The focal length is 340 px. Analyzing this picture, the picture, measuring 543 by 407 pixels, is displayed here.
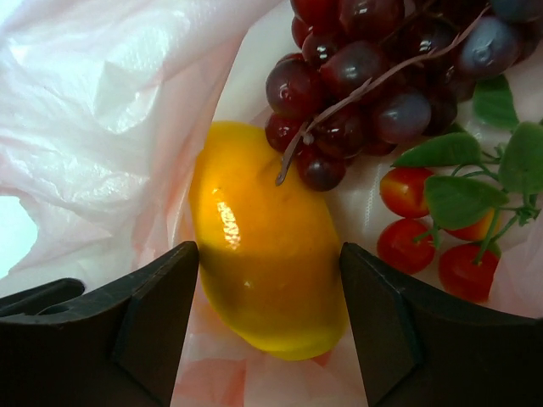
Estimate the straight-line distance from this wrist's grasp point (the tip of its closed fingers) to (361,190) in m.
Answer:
0.05

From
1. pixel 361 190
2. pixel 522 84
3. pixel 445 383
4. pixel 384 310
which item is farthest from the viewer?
pixel 361 190

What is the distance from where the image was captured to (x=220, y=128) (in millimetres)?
138

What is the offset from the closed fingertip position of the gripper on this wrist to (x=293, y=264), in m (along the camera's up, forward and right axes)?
(-0.002, -0.026, 0.009)

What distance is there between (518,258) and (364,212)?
60 millimetres

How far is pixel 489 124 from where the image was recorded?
118mm

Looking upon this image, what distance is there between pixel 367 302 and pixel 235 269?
48mm

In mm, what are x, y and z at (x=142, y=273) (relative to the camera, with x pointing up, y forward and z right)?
(-22, 103, -39)

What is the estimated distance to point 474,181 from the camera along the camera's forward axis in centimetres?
11.0

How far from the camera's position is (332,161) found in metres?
0.11

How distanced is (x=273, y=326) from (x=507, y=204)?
9.4cm

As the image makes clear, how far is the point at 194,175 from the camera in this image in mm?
135

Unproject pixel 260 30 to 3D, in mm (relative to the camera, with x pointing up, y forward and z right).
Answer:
(88, 172, -4)

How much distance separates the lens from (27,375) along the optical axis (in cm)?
5.1

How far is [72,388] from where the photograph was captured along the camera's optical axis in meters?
0.06

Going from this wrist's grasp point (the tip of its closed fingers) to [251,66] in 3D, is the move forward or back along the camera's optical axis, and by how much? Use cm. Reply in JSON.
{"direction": "forward", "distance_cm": 2.7}

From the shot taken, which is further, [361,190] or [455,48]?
[361,190]

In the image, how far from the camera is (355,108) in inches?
4.07

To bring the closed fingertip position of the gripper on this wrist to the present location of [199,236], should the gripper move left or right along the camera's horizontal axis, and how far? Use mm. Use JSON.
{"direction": "left", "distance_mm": 27}

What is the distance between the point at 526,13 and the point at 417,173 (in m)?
0.06

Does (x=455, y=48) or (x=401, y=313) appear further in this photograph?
(x=455, y=48)

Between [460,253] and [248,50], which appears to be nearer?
[460,253]

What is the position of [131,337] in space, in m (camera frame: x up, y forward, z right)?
(-0.033, 0.081, -0.033)

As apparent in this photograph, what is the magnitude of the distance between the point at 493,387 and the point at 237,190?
0.304ft

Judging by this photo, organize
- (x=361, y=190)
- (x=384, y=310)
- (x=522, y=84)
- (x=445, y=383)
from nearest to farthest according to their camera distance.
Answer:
(x=445, y=383)
(x=384, y=310)
(x=522, y=84)
(x=361, y=190)

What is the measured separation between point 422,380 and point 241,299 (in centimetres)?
7.3

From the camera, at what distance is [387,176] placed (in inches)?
5.32
